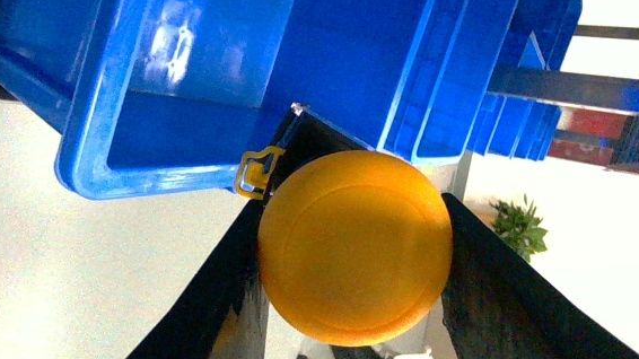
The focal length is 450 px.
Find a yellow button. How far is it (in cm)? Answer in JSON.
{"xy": [353, 248], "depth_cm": 8.0}
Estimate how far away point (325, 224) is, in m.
0.079
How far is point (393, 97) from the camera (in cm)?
44.0
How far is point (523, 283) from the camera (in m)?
0.066
